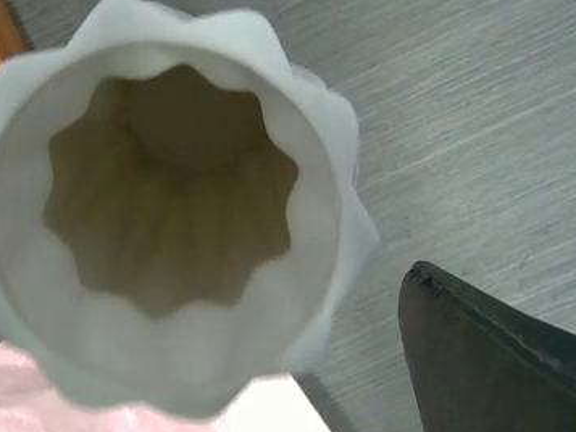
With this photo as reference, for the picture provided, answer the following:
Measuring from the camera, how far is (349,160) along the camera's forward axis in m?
0.11

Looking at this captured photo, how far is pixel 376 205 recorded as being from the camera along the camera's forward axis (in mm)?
361

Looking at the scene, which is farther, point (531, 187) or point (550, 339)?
point (531, 187)

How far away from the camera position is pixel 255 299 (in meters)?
0.14

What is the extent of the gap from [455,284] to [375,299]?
0.809ft

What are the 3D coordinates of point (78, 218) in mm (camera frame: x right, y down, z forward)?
(-43, 0, 140)

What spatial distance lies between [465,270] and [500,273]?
19 mm

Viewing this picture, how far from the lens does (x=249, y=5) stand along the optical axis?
1.090 feet

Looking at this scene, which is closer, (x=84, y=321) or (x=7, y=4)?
(x=84, y=321)

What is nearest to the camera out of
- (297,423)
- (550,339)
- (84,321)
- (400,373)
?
(550,339)

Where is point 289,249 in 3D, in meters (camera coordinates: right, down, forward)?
(0.000, 0.006, 0.136)

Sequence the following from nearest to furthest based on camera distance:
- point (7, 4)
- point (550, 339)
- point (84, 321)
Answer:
point (550, 339)
point (84, 321)
point (7, 4)

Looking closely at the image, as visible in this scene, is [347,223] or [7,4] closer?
[347,223]

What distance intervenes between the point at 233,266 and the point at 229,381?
34 mm

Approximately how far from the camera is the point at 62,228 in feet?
0.44

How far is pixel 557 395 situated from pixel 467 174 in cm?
28.4

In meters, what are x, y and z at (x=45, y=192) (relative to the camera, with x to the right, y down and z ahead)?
(-0.046, -0.004, 0.128)

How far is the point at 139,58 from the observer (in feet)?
0.38

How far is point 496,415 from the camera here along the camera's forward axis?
0.347ft

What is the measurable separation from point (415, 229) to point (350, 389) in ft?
0.31

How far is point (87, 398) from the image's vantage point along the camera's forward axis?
0.382ft

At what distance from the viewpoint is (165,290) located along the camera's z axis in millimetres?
142

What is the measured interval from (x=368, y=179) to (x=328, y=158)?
247 mm
